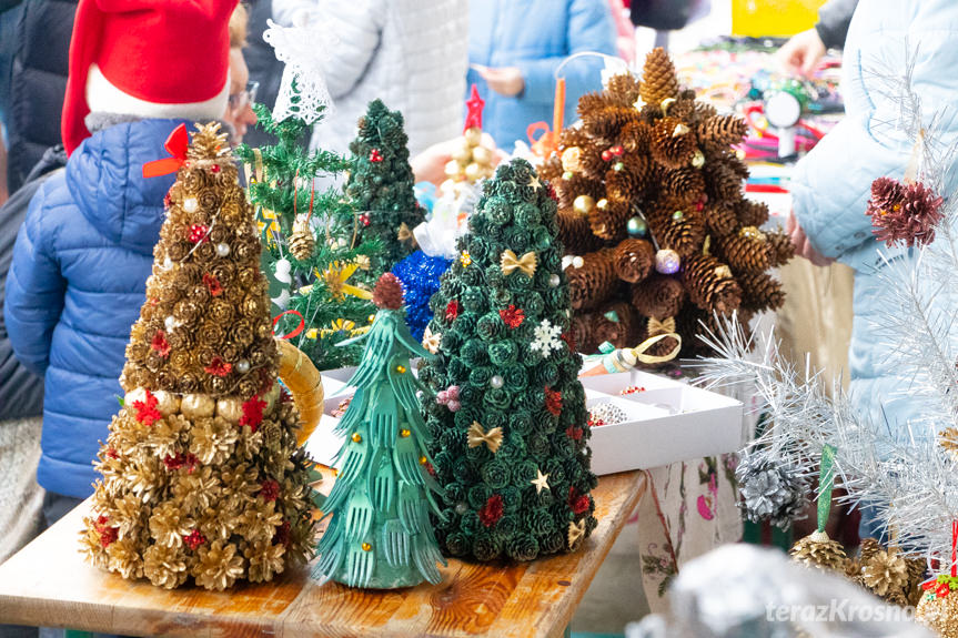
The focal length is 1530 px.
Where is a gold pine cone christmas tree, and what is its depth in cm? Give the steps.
Position in the image: (202, 407)
Edges: (199, 584), (212, 124)
Apparent size = √((212 − 199)² + (584 − 124)²) = 460 px
Actual size ≈ 35.2 cm
Depth = focal length × actual size ÷ apparent size = 1530 × 35.2 ÷ 460 = 117.1 cm
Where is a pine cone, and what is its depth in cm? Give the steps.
Position in the image: (711, 284)
Edges: (686, 259), (734, 309)
Apparent size = √((734 − 686)² + (309 − 259)²) = 69 px
Actual size ≈ 7.2 cm
Depth = focal length × actual size ÷ apparent size = 1530 × 7.2 ÷ 69 = 159.7 cm
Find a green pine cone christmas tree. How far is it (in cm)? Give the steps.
Position in the image: (510, 383)
Edges: (503, 166), (516, 559)
Apparent size = √((516 − 503)² + (559 − 166)²) = 393 px
Actual size ≈ 31.3 cm
Depth = focal length × actual size ÷ apparent size = 1530 × 31.3 ÷ 393 = 121.9 cm
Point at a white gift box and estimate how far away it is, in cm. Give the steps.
Position in the image: (619, 443)
Edges: (323, 416), (743, 423)
Apparent size = √((743 − 323)² + (423 − 416)²) = 420 px
Actual size ≈ 38.9 cm
Depth = focal length × actual size ÷ apparent size = 1530 × 38.9 ÷ 420 = 141.7 cm
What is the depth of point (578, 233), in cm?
162.2
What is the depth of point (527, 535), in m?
1.22
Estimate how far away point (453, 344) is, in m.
1.23
